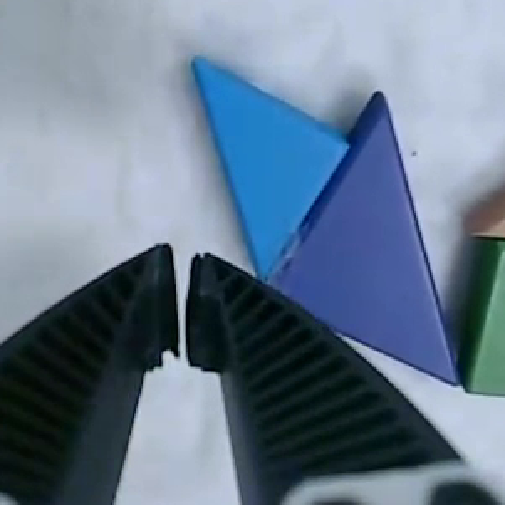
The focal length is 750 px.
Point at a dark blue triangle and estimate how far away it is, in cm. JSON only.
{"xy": [356, 270], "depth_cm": 14.9}
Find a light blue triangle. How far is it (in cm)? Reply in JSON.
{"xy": [279, 153], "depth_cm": 14.2}
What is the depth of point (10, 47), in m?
0.148
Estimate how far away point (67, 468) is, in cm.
8.2
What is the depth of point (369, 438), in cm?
8.7
